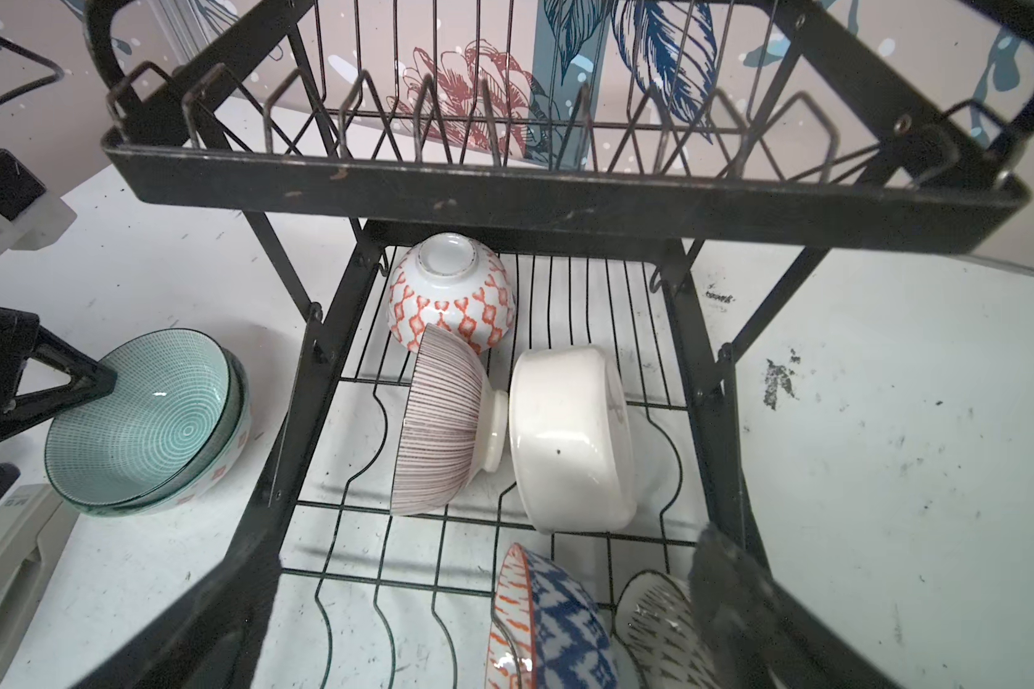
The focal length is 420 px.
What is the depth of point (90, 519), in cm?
29.8
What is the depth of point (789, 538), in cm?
28.7
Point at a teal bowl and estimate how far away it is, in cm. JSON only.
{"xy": [123, 443], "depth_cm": 29.7}
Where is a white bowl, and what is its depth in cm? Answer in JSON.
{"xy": [452, 292], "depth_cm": 32.3}
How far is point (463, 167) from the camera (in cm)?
11.7
